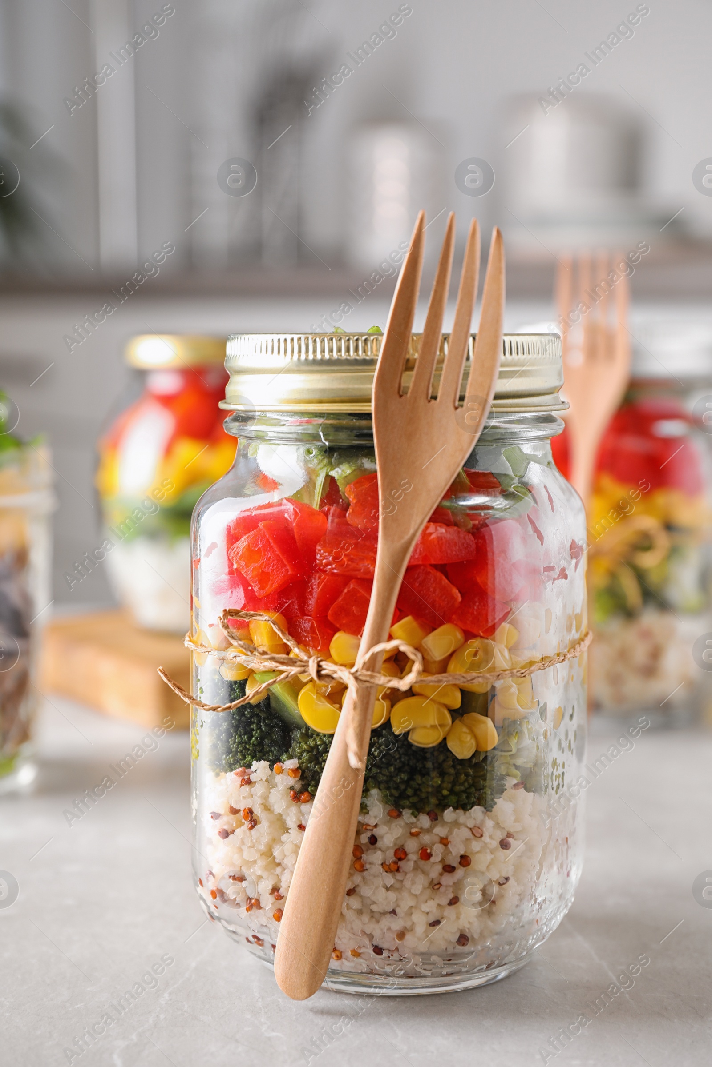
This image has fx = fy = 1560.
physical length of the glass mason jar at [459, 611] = 139 mm
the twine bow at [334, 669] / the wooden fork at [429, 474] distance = 44 mm
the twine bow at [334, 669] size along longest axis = 88 mm
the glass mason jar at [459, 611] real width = 82 mm
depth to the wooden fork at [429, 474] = 317 mm
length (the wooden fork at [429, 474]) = 162 mm
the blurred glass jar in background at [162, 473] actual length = 107 mm
